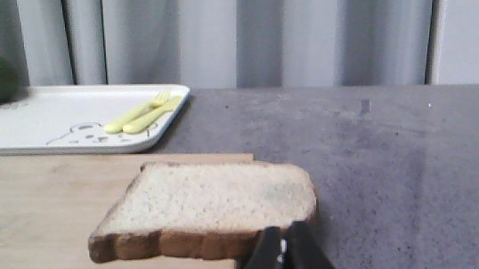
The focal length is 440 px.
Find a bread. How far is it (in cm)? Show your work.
Pixel: (184, 210)
Edges: (108, 213), (316, 207)
Span in the image = √((316 - 108)² + (213 - 207)²) = 208 px
Physical span ≈ 13.7 cm
Distance = focal length · physical span / span in the image = 440 · 13.7 / 208 = 29.0 cm
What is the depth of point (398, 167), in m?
0.43
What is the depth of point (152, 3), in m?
0.75
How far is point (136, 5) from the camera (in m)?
0.73
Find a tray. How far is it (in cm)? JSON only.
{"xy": [58, 118], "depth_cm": 58.2}
